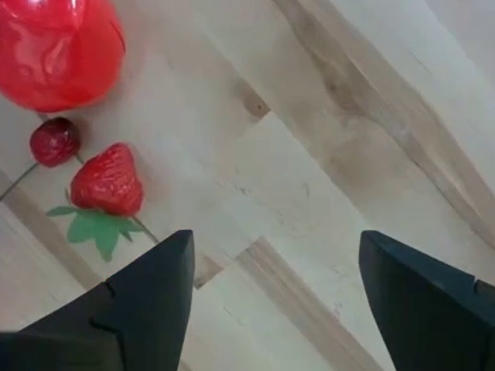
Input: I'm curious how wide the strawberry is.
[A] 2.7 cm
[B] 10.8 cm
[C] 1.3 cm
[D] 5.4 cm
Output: [A]
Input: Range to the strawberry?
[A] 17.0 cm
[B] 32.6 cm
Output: [A]
